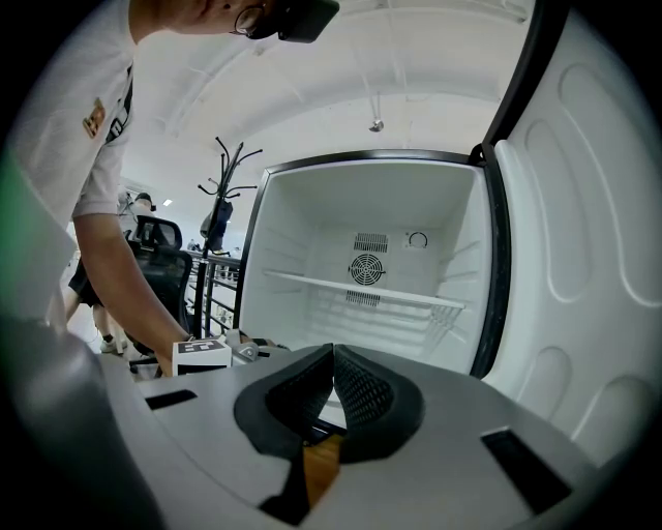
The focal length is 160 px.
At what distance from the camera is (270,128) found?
2.573 metres

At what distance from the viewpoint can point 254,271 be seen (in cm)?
31.3

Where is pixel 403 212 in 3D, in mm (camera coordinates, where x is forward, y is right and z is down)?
(332, 169, -117)

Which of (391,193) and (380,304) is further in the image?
(380,304)

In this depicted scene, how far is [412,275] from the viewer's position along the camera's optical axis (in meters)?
0.374

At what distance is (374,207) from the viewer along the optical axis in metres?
0.346

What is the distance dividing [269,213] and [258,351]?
0.273 metres

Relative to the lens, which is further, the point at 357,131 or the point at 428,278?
the point at 357,131

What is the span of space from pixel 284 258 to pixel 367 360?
35.3 centimetres

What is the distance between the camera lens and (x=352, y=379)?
7.5cm

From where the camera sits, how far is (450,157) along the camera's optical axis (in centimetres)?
17.9

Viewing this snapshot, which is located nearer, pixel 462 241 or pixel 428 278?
pixel 462 241

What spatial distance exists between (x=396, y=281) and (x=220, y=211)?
1034mm

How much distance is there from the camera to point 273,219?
13.36 inches

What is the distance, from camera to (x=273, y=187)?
0.319m

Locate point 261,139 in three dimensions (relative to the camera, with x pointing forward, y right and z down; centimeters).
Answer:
(285.4, -158.9, -285.3)

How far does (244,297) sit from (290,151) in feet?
13.364

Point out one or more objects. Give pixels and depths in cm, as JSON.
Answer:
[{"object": "round fan grille", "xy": [365, 270], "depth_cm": 42.6}]
